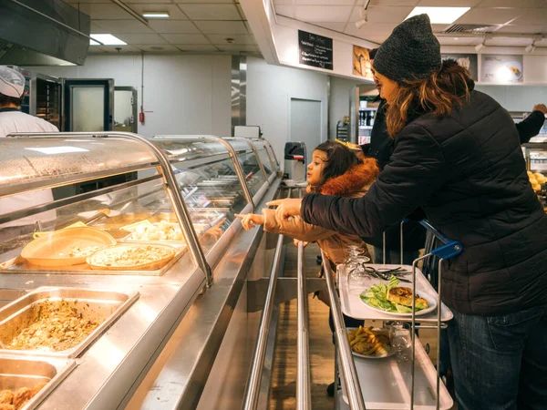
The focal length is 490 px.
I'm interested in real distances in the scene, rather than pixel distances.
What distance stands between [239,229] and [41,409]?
6.43 ft

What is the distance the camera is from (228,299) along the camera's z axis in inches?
69.6

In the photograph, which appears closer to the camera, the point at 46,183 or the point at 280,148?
the point at 46,183

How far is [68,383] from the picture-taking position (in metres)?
1.06

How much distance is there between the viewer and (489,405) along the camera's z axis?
64.1 inches

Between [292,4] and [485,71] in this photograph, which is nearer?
[292,4]

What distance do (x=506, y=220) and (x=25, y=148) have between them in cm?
139

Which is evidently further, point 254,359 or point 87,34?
point 87,34

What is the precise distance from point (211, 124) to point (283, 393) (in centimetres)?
732

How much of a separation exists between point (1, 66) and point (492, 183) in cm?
343

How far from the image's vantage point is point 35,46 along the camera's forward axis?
4.88m

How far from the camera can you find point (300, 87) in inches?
407

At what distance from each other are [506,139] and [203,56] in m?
8.67

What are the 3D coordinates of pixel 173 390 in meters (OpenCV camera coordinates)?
(-0.23, 0.43, 1.14)

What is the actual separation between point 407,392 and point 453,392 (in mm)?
1290

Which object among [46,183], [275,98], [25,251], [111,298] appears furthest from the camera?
[275,98]

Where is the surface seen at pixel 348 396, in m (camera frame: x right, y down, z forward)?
(0.18, 0.47, 1.21)

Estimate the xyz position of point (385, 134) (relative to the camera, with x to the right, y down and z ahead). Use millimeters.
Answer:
(748, -473, 3303)

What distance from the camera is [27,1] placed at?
183 inches

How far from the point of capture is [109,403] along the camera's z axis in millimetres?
992

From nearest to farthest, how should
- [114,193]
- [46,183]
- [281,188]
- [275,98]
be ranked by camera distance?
1. [46,183]
2. [114,193]
3. [281,188]
4. [275,98]

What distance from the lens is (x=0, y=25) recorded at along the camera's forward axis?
4387 mm

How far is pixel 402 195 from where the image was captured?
1525 millimetres
